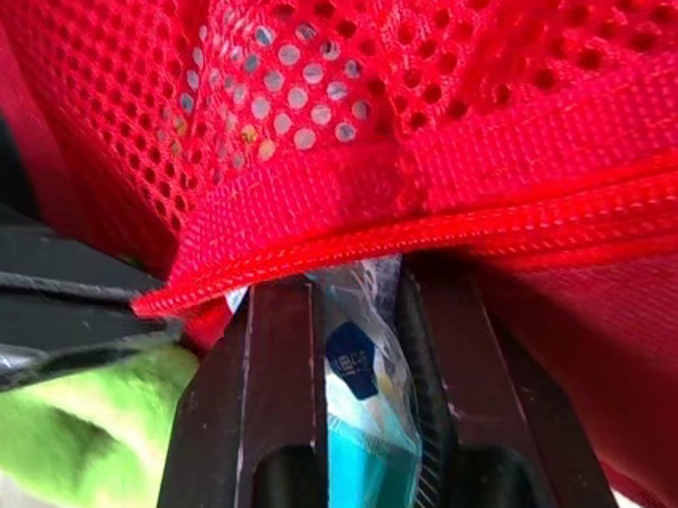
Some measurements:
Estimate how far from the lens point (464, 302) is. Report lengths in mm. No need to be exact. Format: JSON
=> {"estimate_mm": 73}
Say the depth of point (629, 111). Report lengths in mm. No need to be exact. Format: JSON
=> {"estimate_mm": 69}
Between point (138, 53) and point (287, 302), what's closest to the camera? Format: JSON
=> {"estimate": "point (287, 302)"}
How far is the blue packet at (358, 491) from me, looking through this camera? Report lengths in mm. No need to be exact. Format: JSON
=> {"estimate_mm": 81}
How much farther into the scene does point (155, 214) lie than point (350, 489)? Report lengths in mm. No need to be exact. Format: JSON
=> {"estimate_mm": 36}
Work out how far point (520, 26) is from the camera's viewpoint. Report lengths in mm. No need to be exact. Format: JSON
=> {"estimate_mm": 74}
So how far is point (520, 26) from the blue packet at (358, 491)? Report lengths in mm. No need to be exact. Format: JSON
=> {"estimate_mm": 60}
